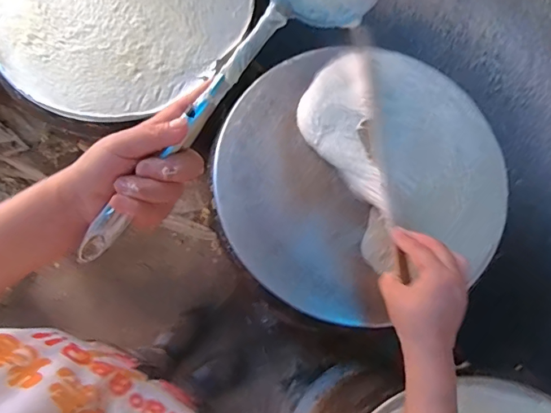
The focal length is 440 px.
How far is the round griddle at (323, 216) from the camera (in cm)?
56.8
